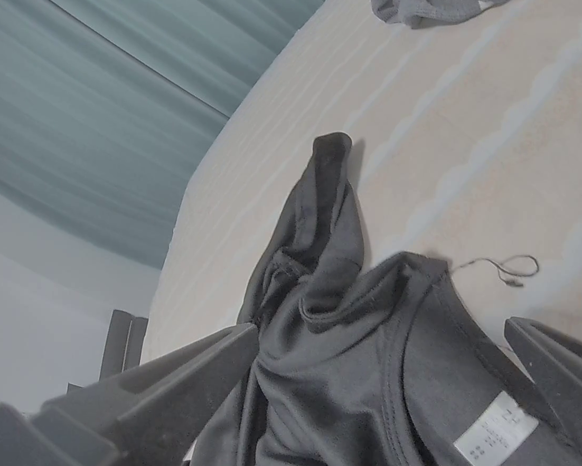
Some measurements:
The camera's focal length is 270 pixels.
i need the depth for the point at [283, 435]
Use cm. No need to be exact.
Looks like 19 cm.
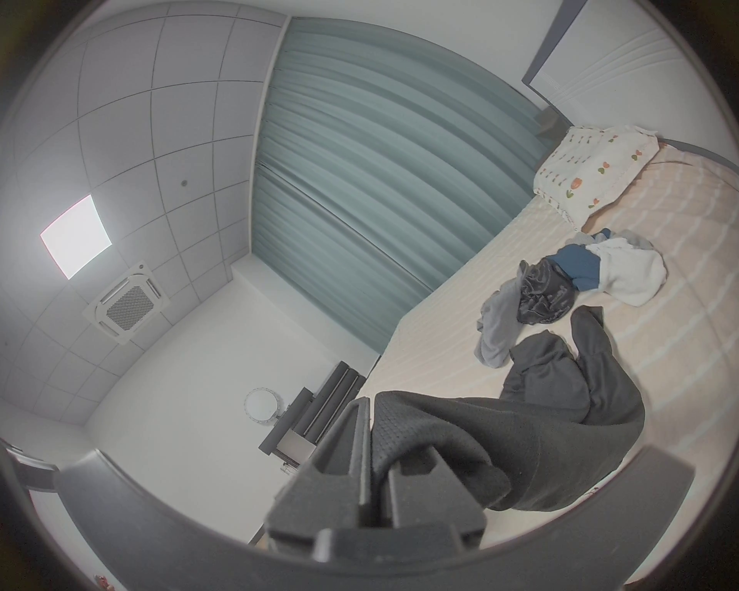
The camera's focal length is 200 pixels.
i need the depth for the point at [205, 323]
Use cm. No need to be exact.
Looks like 262 cm.
